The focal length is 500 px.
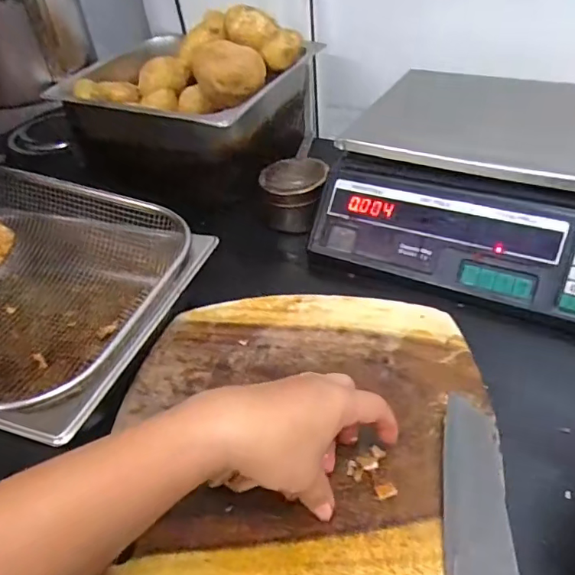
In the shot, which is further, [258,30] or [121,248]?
[258,30]

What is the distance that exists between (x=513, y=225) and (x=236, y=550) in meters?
0.373

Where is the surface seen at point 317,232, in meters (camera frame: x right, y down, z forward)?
(0.034, -0.063, 0.566)

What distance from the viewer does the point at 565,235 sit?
45.5cm

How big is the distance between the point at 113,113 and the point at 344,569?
0.640m

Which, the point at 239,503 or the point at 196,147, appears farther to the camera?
the point at 196,147

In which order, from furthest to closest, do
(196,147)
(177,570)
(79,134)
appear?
(79,134) → (196,147) → (177,570)

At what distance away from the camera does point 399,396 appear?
1.333 ft

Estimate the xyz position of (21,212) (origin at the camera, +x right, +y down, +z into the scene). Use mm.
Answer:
(-309, -88, 578)

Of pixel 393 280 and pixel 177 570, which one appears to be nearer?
pixel 177 570

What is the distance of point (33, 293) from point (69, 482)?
0.354 metres

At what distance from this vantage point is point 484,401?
0.390 m

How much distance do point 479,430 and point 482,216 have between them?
230mm

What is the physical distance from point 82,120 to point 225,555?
0.636 m

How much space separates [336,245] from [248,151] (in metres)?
0.188

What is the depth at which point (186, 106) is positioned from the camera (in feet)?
2.269

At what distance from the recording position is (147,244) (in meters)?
0.560

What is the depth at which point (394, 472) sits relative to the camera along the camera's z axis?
356 mm

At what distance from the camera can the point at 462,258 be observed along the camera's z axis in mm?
493

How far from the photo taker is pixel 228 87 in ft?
1.978

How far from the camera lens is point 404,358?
43.5 centimetres

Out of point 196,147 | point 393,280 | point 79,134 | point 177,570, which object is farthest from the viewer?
point 79,134

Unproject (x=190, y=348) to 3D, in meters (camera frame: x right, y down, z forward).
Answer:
(-0.092, 0.058, 0.470)
